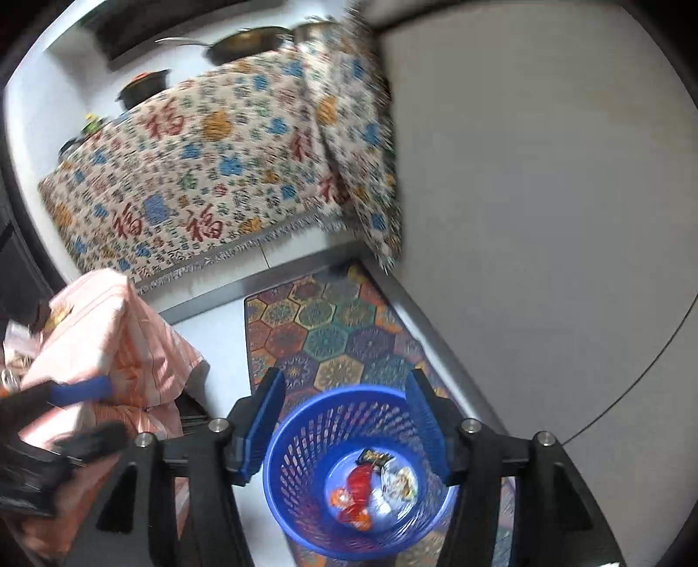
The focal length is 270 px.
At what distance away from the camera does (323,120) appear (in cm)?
57.0

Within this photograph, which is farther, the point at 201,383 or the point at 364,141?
the point at 201,383

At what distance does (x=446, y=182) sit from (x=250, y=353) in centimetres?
72.5

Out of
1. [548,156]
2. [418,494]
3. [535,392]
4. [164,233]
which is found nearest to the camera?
[548,156]

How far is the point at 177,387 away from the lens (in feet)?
1.517

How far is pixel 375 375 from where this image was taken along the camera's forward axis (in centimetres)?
67.4

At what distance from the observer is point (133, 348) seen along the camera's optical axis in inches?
13.23

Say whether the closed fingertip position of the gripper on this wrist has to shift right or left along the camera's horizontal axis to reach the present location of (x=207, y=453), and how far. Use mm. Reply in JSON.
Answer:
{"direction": "left", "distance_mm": 40}

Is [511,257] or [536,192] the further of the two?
[511,257]

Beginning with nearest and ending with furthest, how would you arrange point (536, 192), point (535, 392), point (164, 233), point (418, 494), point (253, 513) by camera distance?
point (536, 192)
point (535, 392)
point (418, 494)
point (253, 513)
point (164, 233)

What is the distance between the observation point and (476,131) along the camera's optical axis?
262 mm

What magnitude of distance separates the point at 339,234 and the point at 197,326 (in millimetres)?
653

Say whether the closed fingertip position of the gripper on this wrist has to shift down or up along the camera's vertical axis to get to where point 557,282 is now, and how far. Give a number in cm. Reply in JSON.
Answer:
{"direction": "up", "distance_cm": 5.6}

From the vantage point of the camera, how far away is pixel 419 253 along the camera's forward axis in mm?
566

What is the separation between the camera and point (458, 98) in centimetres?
25.7

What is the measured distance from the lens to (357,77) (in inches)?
15.74

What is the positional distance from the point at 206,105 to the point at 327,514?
3.317 feet

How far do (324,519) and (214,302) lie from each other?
2.809 ft

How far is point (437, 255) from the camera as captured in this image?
49.5 centimetres

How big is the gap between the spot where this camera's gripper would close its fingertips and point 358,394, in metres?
0.281

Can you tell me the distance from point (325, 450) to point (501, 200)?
507mm

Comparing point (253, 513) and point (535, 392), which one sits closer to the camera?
point (535, 392)

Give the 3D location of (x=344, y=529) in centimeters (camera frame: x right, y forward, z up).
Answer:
(0.1, 37.0, -43.7)

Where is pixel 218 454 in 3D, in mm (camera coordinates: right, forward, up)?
(-36, 61, -44)

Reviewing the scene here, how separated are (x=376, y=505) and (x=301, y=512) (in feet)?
0.512

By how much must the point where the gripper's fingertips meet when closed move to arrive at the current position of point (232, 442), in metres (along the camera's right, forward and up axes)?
(-0.035, -0.062, -0.006)

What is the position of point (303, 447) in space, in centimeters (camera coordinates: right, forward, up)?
(-6.9, 39.8, -24.9)
